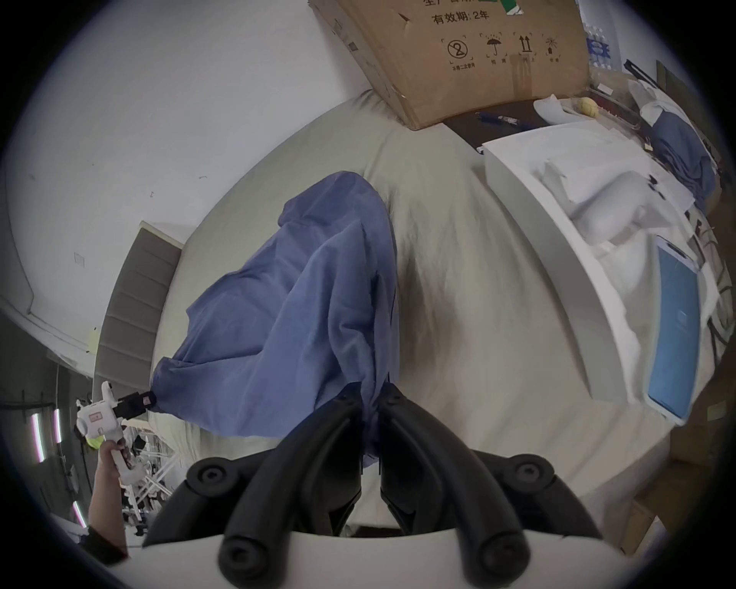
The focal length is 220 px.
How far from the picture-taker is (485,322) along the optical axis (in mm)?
185

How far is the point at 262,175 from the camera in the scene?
2.222 ft

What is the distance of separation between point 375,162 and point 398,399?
0.397 meters

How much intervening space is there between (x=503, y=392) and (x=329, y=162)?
52.7cm

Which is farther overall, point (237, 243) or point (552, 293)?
point (237, 243)

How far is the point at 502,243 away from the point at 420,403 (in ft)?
0.601

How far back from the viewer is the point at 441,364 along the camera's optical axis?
0.190m

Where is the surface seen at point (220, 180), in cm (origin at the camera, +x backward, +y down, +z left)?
(-88.0, -60.3, 78.0)

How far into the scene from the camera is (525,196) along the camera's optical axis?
0.156 meters

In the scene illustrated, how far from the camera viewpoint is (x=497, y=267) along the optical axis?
19.6 centimetres

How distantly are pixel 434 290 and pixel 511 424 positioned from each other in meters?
0.152

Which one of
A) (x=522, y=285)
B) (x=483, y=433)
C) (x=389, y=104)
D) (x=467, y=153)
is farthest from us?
(x=389, y=104)

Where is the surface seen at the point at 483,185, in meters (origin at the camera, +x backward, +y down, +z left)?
(-0.236, -0.142, -0.150)

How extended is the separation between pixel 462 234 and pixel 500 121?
0.914ft

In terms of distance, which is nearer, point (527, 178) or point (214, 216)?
point (527, 178)

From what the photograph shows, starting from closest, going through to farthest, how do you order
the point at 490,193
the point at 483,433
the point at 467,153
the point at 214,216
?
the point at 483,433 → the point at 490,193 → the point at 467,153 → the point at 214,216

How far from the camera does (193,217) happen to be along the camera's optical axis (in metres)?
1.014

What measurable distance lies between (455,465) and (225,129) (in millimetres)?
1213

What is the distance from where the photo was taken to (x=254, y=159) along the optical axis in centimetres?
84.2

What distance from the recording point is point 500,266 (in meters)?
0.194

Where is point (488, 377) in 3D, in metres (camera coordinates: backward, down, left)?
(-0.165, 0.073, -0.107)

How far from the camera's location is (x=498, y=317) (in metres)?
0.180

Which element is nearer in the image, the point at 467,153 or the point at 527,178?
the point at 527,178
